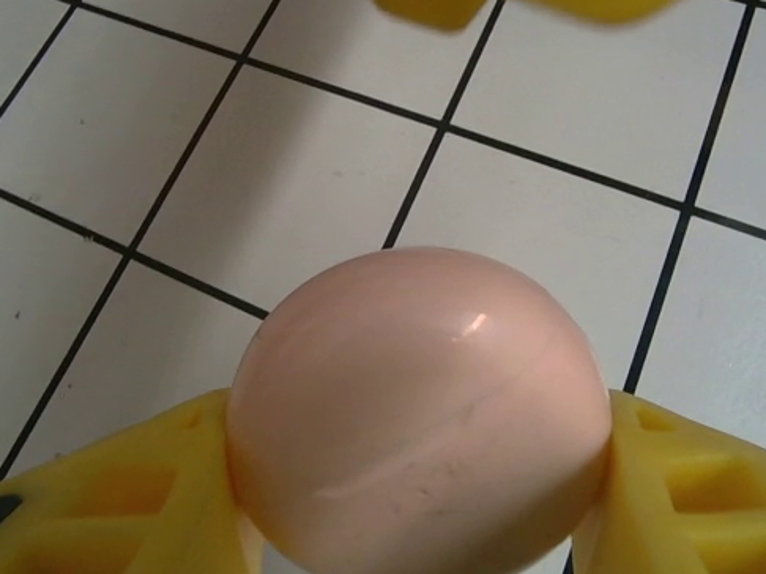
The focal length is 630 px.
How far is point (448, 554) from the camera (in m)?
0.072
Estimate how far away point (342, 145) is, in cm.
26.3
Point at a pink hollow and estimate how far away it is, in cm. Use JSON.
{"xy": [421, 420], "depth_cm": 6.9}
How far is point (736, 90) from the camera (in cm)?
24.9
